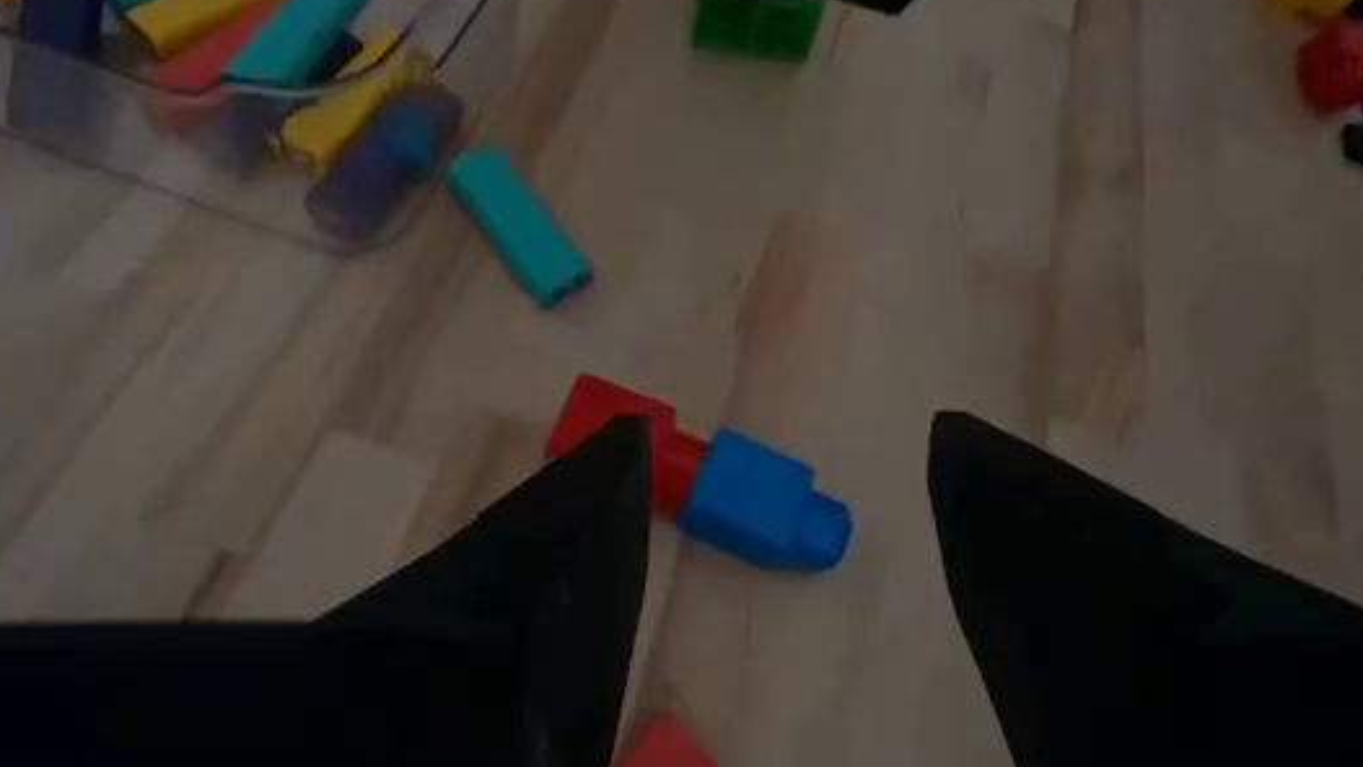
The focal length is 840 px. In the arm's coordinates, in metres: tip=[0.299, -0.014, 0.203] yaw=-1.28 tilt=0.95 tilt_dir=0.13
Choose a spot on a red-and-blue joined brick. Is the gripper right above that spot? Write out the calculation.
Red-and-blue joined brick: at (719, 483)
Going straight down, the gripper lands at: (620, 705)
Error right in the picture ≈ 0.026 m
Error up in the picture ≈ 0.066 m
Picture right, in the arm's axes = (cos(yaw), sin(yaw)) = (cos(-1.28), sin(-1.28)) = (0.287, -0.958)
Picture up, in the arm's axes = (-sin(yaw), cos(yaw)) = (0.958, 0.287)
Move = error right × picture right + error up × picture up = 0.026 × (0.287, -0.958) + 0.066 × (0.958, 0.287) = (0.071, -0.006) m
Goal = tip + move = (0.299, -0.014) + (0.071, -0.006) = (0.370, -0.020) m
Length of the move = √(0.071² + (-0.006)²) = 0.071 m
Lined up (within 0.02 m)? 0.071 ≥ 0.02, so no
